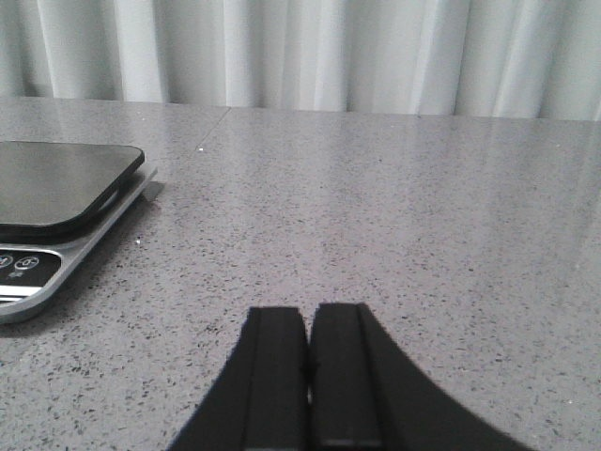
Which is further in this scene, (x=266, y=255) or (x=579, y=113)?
(x=579, y=113)

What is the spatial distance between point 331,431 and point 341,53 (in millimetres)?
635

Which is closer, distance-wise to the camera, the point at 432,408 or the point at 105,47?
the point at 432,408

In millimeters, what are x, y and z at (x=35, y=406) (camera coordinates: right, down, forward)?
(-110, 80, 196)

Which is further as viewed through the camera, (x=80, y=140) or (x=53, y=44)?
(x=53, y=44)

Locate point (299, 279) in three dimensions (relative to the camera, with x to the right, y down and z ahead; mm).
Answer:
(1, 40, 284)

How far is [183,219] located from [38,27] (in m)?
0.517

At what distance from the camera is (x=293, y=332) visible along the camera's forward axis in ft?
0.315

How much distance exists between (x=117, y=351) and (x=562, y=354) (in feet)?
0.720

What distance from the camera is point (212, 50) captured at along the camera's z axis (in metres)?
0.672

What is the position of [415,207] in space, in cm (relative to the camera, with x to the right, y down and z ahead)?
(9.7, -0.6, 38.2)

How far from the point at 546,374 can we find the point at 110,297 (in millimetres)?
229

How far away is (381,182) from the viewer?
1.407ft

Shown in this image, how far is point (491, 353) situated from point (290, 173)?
0.854ft

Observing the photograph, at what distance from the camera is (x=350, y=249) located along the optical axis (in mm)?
318

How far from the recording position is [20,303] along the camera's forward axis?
224 mm

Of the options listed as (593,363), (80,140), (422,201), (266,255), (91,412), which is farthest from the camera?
(80,140)

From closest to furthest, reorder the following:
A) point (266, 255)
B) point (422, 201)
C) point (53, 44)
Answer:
point (266, 255) → point (422, 201) → point (53, 44)

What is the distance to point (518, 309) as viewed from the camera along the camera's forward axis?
264mm

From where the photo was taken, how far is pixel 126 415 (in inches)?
7.60

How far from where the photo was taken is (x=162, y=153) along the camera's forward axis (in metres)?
0.483

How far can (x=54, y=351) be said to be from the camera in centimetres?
22.4

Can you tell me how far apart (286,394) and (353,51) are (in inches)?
25.53
